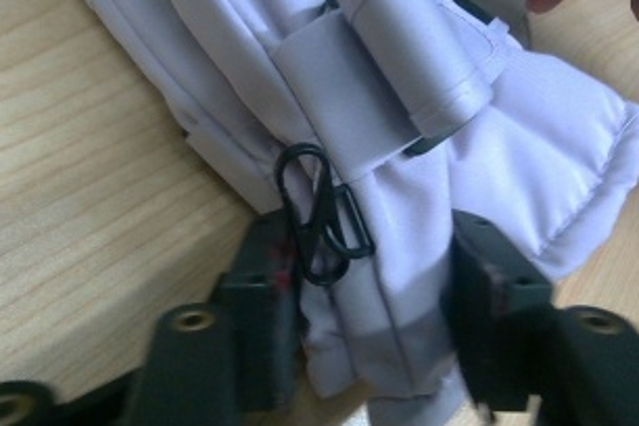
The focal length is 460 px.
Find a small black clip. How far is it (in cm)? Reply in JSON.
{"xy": [318, 232], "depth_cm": 8.6}
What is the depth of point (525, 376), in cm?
7.6
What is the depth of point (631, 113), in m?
0.138
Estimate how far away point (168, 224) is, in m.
0.109
